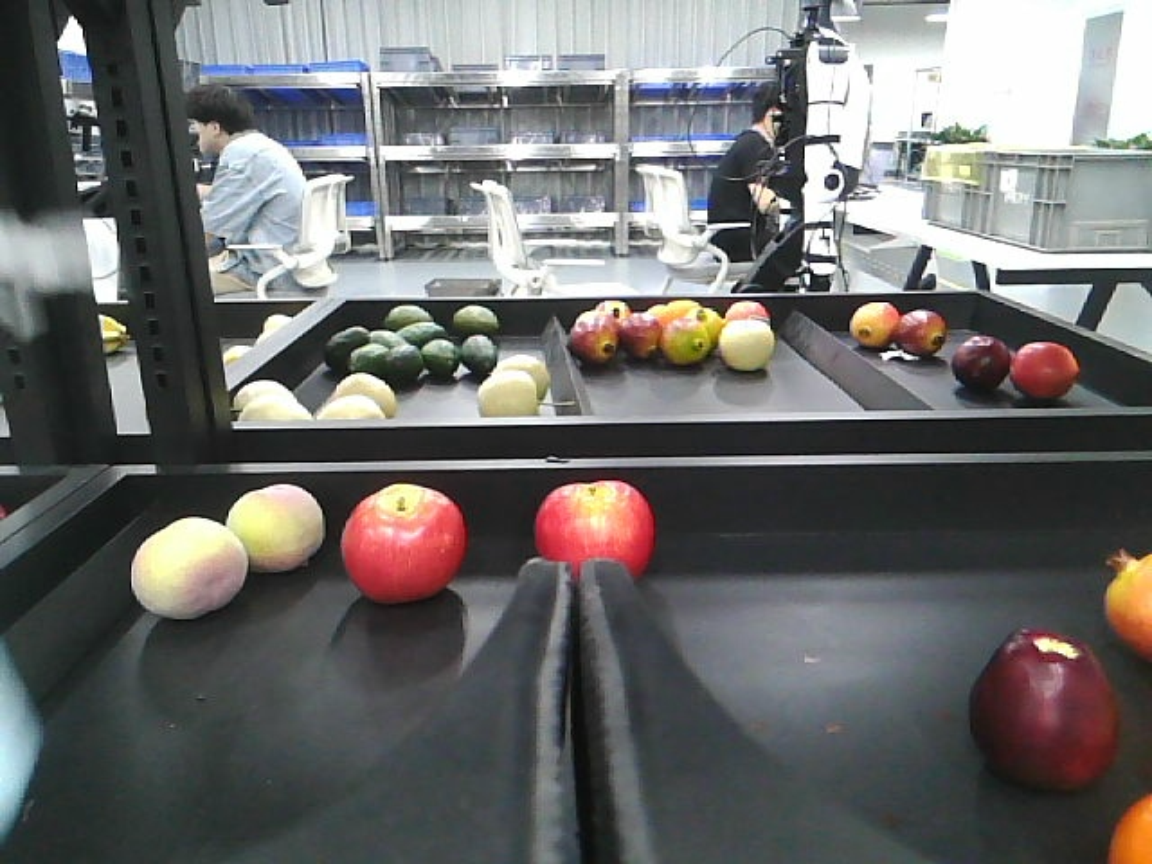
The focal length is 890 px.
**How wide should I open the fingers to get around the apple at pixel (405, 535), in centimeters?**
9.7 cm

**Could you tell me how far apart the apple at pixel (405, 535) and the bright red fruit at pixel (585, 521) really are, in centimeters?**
13.9 cm

